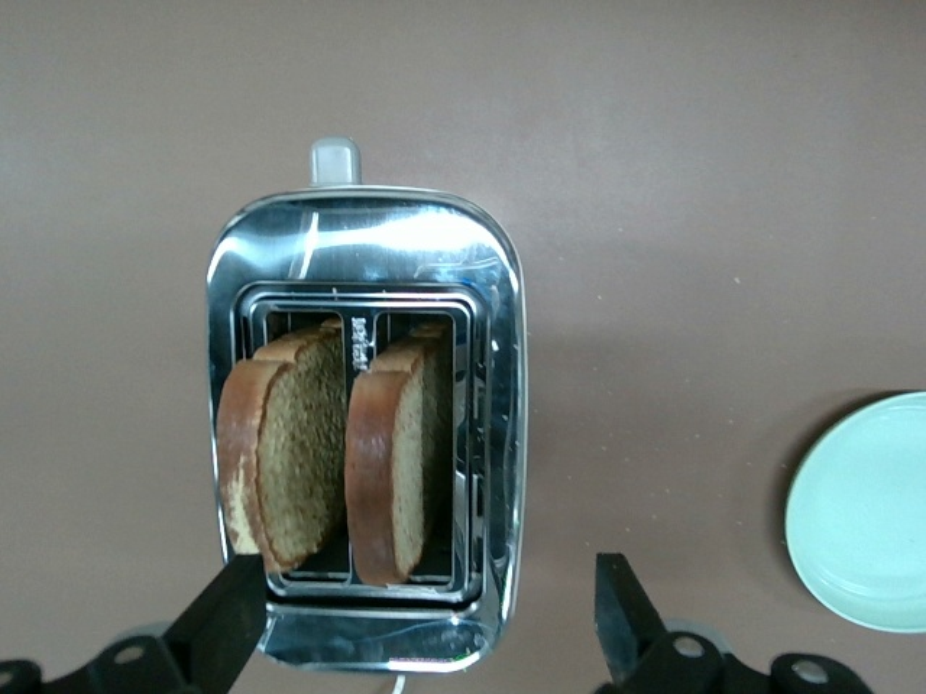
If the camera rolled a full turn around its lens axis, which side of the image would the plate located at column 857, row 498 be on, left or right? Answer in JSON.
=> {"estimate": "right"}
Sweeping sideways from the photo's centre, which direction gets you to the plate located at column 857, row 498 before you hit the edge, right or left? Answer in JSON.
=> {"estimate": "right"}
